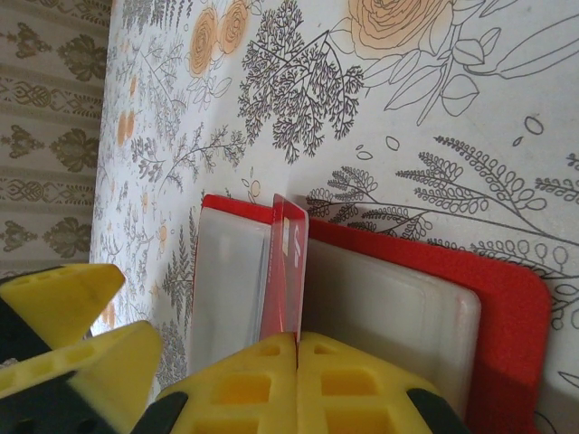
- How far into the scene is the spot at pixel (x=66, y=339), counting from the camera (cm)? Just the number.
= 21.4
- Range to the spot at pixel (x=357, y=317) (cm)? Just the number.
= 9.8
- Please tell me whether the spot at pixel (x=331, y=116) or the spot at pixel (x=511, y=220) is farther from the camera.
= spot at pixel (x=331, y=116)
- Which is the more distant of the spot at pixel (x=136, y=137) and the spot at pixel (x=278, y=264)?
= spot at pixel (x=136, y=137)
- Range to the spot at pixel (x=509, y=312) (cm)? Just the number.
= 7.0
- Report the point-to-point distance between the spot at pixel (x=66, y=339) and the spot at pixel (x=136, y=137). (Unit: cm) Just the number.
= 18.9
